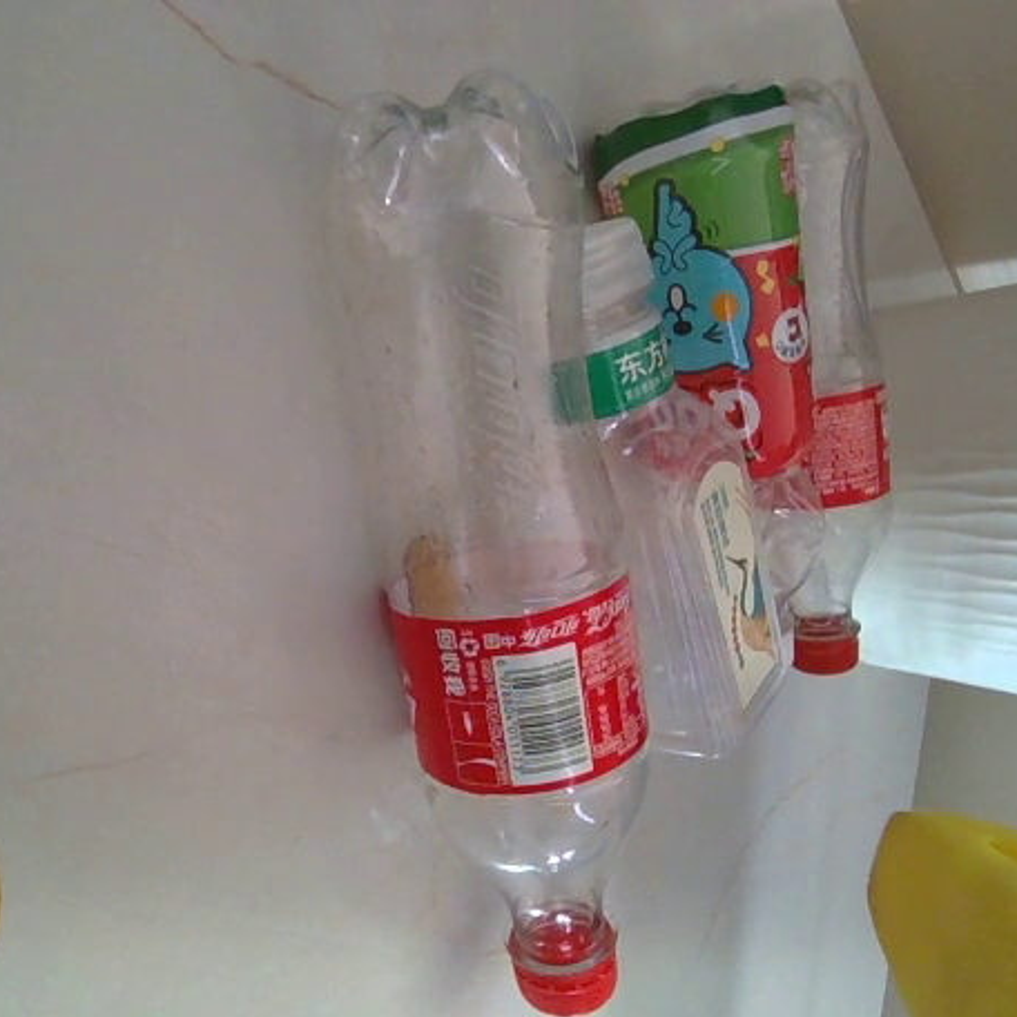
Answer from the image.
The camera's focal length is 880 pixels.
The estimated width of the red label at (527, 703) is 57 millimetres.
In camera coordinates, the red label at (527, 703) has a depth of 203 millimetres.
